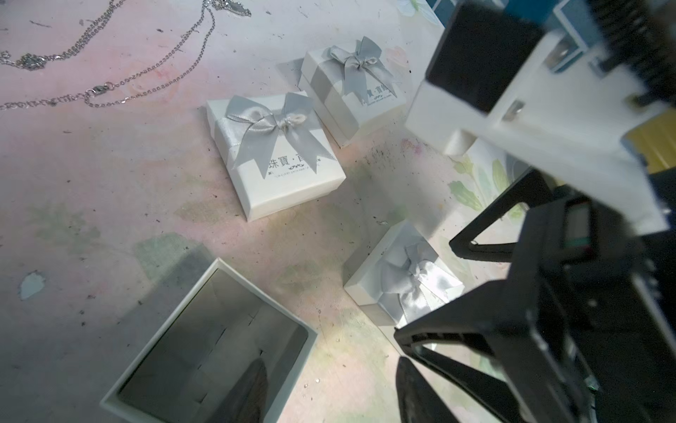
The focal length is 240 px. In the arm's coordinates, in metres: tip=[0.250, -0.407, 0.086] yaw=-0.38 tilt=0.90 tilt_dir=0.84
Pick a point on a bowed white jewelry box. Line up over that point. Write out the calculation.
Bowed white jewelry box: pixel (293, 183)
Where the gripper would land: (288, 346)
Offset right in the picture: about -0.012 m, after correcting for the viewing angle (in raw pixels, the point is right of the landing spot)
Offset up in the picture: about 0.091 m
Picture right, in the arm's axes = (cos(yaw), sin(yaw)) = (cos(-0.38), sin(-0.38)) = (0.929, -0.371)
Picture up, in the arm's axes = (-sin(yaw), cos(yaw)) = (0.371, 0.929)
Move = offset right * picture right + offset up * picture up = -0.012 * (0.929, -0.371) + 0.091 * (0.371, 0.929) = (0.023, 0.089) m
New position = tip + move = (0.250, -0.407) + (0.023, 0.089) = (0.273, -0.318) m
Length of the move = sqrt(0.023^2 + 0.089^2) = 0.092 m
Lined up to begin with (within 0.02 m)? 0.092 >= 0.02, so no
